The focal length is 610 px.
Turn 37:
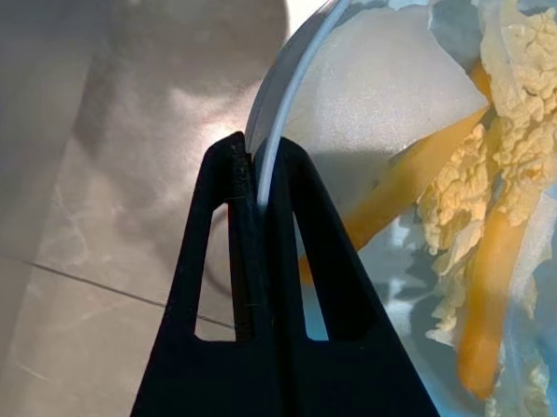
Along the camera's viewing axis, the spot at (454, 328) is 0.156 m out.
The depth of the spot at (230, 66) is 0.592 m.
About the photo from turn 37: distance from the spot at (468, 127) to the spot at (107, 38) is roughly 0.494 m
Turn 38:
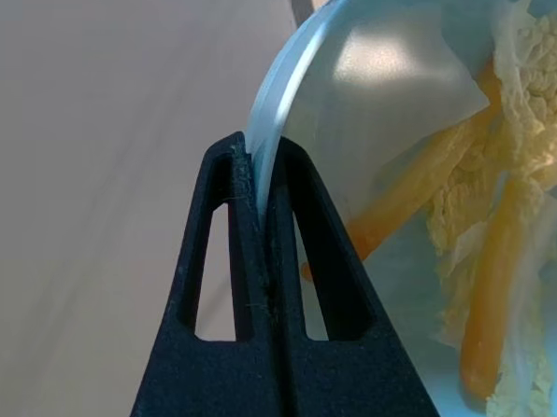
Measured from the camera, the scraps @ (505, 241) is 0.155 m away.
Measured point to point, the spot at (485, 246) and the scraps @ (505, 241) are 0.005 m apart.
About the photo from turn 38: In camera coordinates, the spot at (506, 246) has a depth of 0.155 m.
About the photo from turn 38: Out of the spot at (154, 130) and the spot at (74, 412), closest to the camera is the spot at (74, 412).
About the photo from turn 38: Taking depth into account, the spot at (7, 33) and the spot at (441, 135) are 0.184 m apart.
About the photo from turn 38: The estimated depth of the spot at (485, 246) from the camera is 0.158 m.
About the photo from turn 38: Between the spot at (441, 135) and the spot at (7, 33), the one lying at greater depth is the spot at (7, 33).
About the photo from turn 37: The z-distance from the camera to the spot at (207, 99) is 0.601 m.
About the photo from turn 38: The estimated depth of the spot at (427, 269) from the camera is 0.166 m.
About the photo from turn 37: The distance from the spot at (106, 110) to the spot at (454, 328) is 0.502 m.
